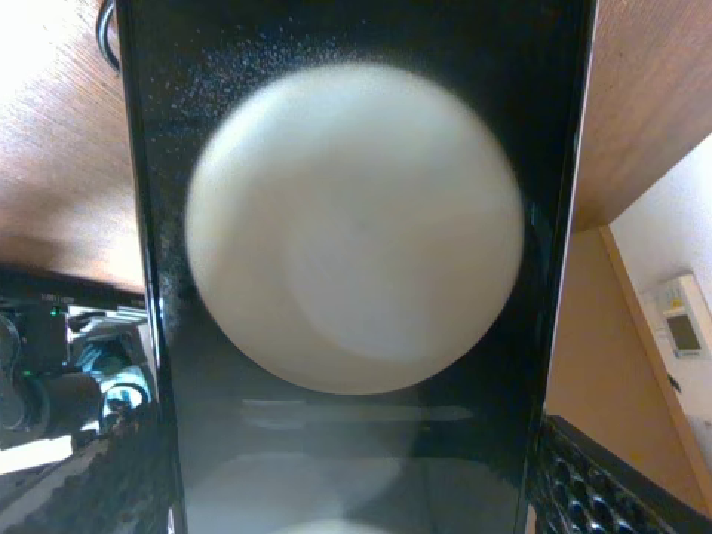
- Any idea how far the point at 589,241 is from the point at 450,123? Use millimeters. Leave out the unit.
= 972
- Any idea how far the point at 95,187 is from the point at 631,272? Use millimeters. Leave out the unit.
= 902
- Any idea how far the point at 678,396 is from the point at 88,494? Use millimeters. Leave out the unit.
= 998
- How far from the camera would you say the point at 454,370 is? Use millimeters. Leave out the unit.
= 87
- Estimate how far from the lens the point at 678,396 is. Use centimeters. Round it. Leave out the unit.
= 84
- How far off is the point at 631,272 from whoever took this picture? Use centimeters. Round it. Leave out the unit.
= 90
